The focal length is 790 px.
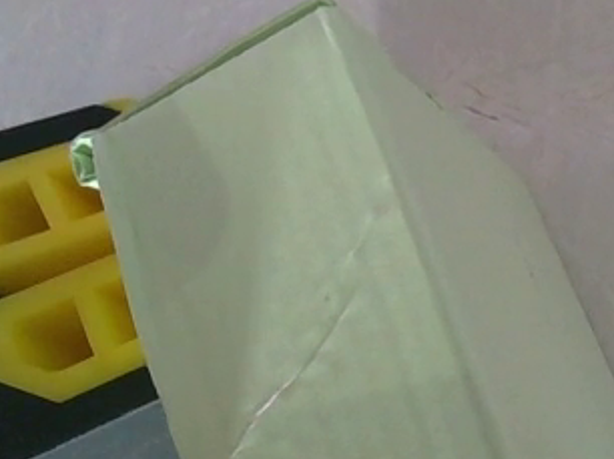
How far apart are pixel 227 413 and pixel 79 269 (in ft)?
0.16

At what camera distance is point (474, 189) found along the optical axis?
0.12m

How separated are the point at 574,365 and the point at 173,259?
73mm

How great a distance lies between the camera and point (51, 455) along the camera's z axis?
12.0cm

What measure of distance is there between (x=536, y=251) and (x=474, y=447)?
78mm

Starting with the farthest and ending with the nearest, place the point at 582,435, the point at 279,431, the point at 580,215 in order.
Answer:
1. the point at 580,215
2. the point at 582,435
3. the point at 279,431

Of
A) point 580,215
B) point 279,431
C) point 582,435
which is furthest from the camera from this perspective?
point 580,215

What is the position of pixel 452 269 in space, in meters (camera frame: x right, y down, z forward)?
(0.017, 0.005, 0.089)

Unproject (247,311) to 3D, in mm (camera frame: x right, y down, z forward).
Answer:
(-7, 10, 96)

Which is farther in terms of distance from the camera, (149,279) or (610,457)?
(610,457)

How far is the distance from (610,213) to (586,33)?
1.69 inches

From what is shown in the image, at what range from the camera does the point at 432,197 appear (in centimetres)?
9.4

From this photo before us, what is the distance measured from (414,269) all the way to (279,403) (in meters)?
0.02

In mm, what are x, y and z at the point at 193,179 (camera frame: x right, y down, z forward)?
(-14, -6, 101)

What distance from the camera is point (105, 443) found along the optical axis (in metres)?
0.12

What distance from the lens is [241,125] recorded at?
0.322 ft

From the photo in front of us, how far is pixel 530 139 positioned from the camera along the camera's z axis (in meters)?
0.18

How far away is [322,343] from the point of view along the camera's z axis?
90 mm

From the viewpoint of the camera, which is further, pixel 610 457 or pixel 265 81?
pixel 610 457

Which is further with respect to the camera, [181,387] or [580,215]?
[580,215]

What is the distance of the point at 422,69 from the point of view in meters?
0.20

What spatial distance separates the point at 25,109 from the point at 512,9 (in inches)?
6.11

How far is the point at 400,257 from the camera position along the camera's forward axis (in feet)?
0.28
